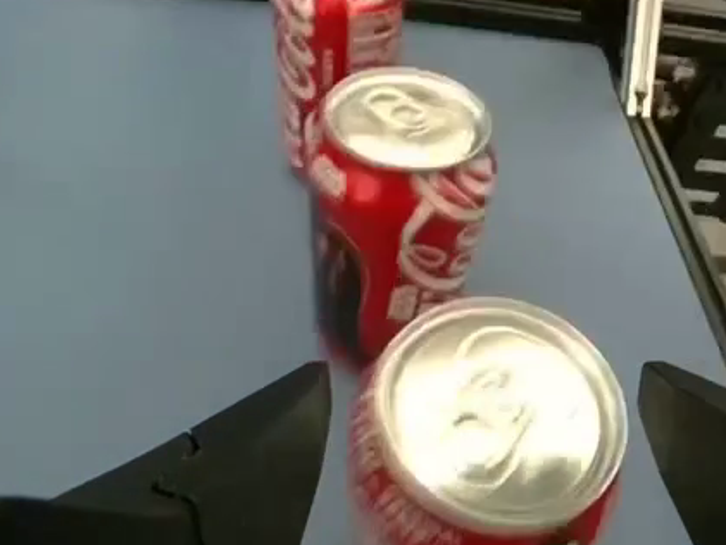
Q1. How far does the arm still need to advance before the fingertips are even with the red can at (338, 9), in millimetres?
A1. It's 183 millimetres.

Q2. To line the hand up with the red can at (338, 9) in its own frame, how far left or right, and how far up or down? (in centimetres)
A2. It's 5.4 centimetres left and 8.9 centimetres up.

